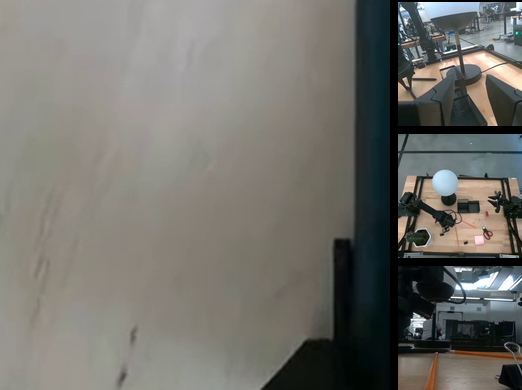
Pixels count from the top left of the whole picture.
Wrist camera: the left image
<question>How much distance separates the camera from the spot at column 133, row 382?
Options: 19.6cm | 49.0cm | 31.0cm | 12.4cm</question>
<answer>12.4cm</answer>
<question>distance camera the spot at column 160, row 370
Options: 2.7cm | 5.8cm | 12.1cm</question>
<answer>12.1cm</answer>
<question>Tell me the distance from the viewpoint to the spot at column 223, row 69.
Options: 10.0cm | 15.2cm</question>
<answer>10.0cm</answer>
